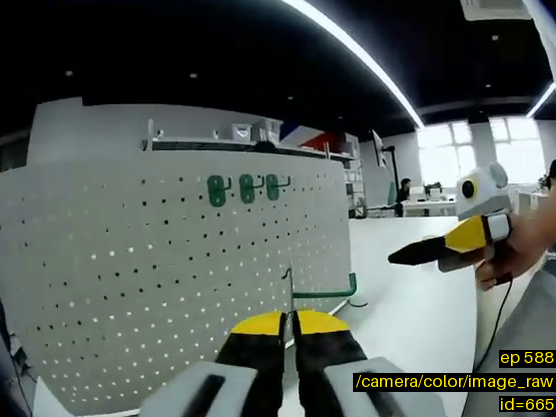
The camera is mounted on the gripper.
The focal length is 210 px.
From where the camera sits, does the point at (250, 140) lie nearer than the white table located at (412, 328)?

No

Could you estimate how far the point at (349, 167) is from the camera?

About 15 feet

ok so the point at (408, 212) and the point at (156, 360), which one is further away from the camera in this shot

The point at (408, 212)

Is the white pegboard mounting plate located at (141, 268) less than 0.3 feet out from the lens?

No

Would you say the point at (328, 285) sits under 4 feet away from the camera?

Yes

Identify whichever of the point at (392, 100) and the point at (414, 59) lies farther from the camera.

The point at (392, 100)

